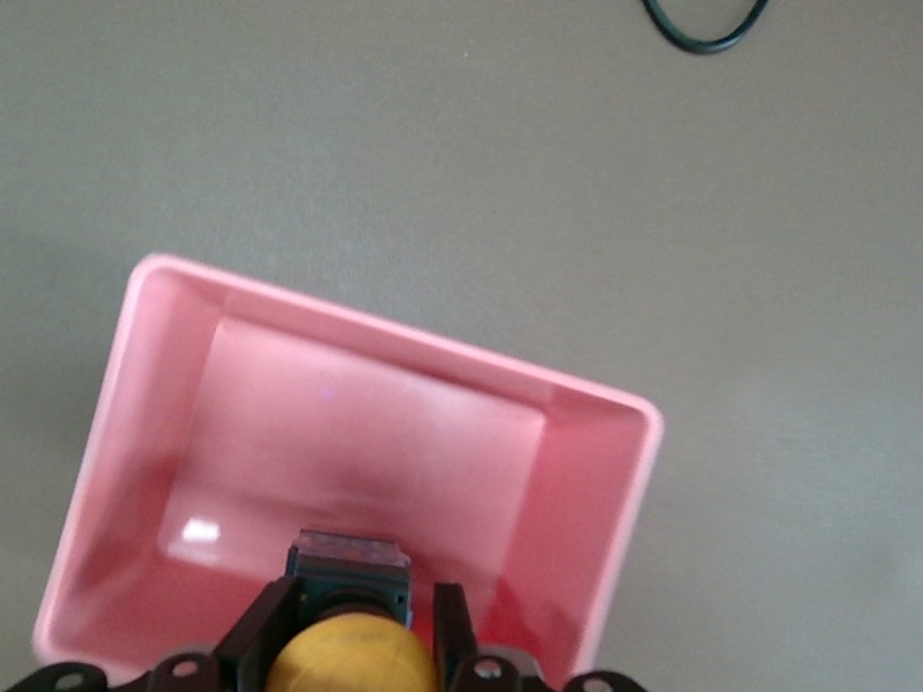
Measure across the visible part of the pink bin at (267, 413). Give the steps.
Physical size ≈ 14.3 cm
Edge pixels: (85, 452), (609, 602)
Size in pixels = √((609 - 85)² + (602 - 452)²) = 545 px
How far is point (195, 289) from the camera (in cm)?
18.0
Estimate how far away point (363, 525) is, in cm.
23.3
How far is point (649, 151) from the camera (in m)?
0.236
